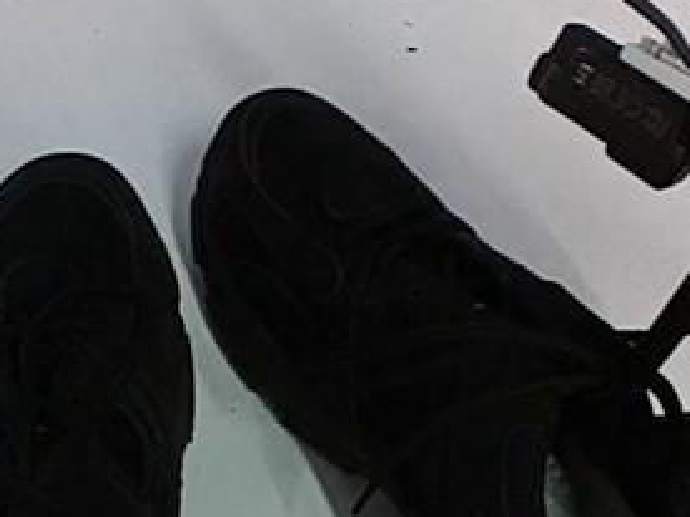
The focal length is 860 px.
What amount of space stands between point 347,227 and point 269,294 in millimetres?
39

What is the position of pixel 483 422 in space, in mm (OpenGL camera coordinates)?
(42, -49, -251)

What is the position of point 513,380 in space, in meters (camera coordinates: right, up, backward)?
(0.051, -0.036, -0.255)

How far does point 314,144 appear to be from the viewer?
0.323m

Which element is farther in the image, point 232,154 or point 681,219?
point 681,219

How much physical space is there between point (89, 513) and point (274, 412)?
0.131m

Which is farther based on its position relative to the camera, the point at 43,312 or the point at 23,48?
the point at 23,48

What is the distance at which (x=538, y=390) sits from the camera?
252 millimetres

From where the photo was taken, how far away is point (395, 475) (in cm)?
27.1

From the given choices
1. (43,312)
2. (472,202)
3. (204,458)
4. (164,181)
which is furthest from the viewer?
(472,202)

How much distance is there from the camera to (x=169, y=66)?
16.34 inches

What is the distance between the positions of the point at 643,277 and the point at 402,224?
0.166 metres

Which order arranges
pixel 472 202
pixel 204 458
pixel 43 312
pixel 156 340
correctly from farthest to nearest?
pixel 472 202 → pixel 204 458 → pixel 156 340 → pixel 43 312

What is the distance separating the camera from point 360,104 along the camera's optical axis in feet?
1.390

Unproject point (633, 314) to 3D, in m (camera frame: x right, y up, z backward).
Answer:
(0.136, -0.024, -0.387)

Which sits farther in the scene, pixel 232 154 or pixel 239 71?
pixel 239 71

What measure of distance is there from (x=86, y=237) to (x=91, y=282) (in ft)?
0.072

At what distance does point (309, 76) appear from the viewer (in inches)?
16.84

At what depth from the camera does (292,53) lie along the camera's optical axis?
434 mm

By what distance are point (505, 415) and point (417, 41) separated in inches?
10.41

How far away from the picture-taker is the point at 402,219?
29.5 centimetres

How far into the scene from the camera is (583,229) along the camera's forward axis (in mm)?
408

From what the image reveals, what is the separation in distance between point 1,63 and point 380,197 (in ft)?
0.725
